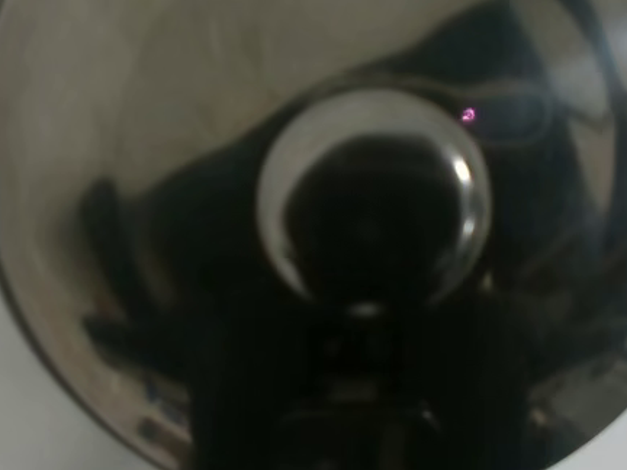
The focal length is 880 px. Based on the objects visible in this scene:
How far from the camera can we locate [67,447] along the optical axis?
0.650 feet

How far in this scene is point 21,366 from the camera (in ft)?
0.64

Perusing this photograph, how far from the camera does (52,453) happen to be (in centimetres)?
19.8

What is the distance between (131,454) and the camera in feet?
0.65
